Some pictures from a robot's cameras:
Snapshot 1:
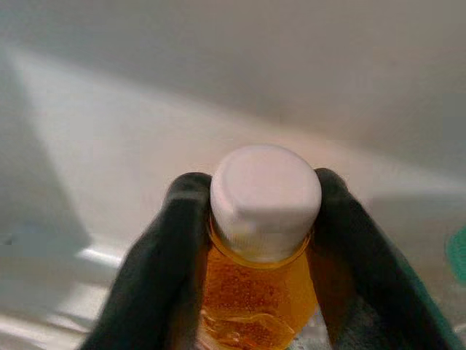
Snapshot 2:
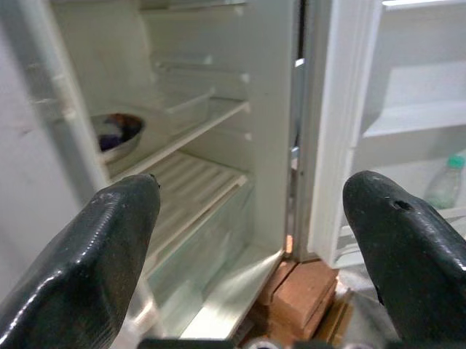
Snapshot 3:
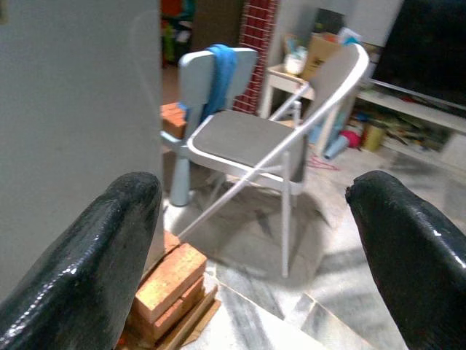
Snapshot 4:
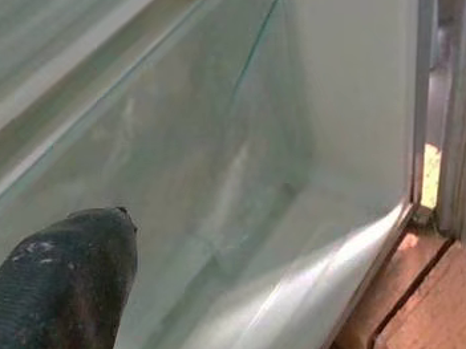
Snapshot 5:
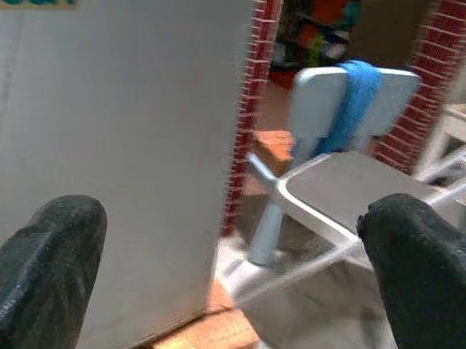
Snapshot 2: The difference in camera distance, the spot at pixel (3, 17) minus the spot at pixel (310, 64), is -340 millimetres.
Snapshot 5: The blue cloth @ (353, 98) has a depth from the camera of 1001 millimetres.
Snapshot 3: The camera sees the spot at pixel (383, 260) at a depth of 81 millimetres.
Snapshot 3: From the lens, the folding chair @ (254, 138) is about 979 millimetres away.
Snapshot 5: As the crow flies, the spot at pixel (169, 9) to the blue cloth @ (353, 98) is 660 millimetres.
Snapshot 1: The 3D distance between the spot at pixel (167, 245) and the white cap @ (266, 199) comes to 25 millimetres.
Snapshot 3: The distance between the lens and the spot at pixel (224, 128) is 1005 millimetres.
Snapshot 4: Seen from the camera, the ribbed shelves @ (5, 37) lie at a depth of 246 millimetres.
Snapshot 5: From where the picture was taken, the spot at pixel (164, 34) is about 459 millimetres away.
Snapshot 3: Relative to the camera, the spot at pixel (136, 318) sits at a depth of 754 millimetres.
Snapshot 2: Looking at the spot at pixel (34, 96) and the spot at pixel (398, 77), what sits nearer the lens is the spot at pixel (34, 96).
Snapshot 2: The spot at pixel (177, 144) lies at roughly 485 millimetres from the camera.
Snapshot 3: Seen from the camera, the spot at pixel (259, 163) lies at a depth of 867 millimetres.
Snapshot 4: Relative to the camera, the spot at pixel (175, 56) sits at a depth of 285 millimetres.
